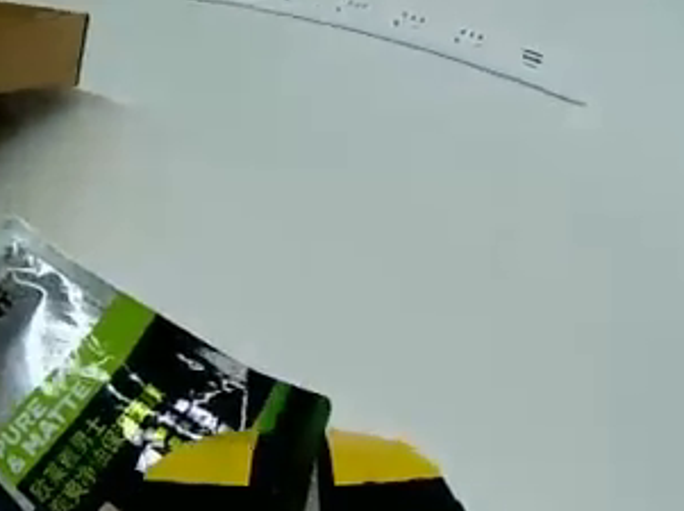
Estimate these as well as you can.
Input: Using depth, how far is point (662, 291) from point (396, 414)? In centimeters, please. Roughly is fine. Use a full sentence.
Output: In the real scene, point (662, 291) and point (396, 414) are separated by 12 centimeters, point to point.
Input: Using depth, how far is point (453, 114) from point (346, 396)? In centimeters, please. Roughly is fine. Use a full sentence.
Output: In the real scene, point (453, 114) and point (346, 396) are separated by 15 centimeters, point to point.
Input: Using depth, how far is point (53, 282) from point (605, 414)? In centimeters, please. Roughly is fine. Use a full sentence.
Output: In the real scene, point (53, 282) and point (605, 414) are separated by 20 centimeters, point to point.
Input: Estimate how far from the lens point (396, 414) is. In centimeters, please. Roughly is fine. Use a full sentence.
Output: The camera is separated from point (396, 414) by 14 centimeters.
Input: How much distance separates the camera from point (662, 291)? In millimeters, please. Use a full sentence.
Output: Point (662, 291) has a depth from the camera of 165 millimeters.
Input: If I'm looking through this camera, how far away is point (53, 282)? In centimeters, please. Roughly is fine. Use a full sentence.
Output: In camera coordinates, point (53, 282) has a depth of 15 centimeters.
